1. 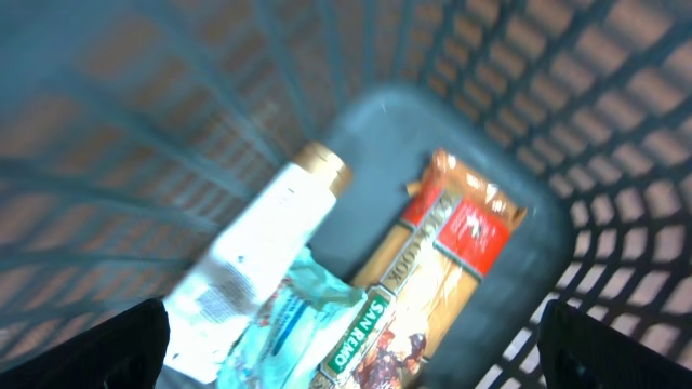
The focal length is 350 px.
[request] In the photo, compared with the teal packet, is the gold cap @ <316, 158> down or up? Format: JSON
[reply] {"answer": "up"}
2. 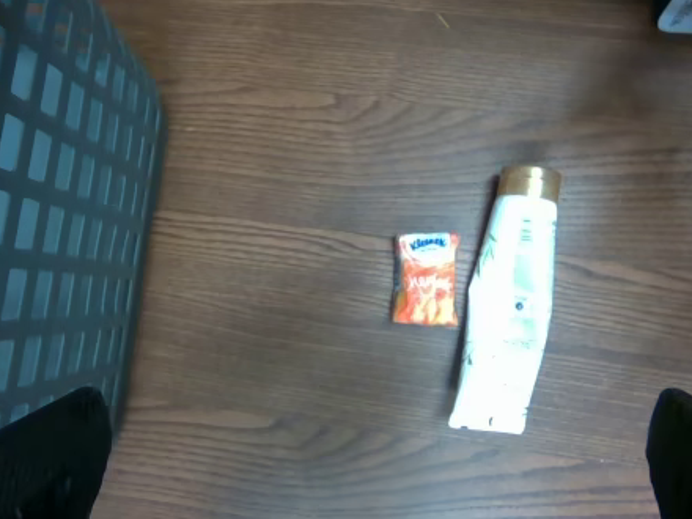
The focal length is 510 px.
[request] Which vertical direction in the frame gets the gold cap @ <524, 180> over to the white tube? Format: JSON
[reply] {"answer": "down"}
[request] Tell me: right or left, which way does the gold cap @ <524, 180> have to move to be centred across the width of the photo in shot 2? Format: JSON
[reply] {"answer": "left"}
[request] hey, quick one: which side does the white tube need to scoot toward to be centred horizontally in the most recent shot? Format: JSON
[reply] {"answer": "left"}
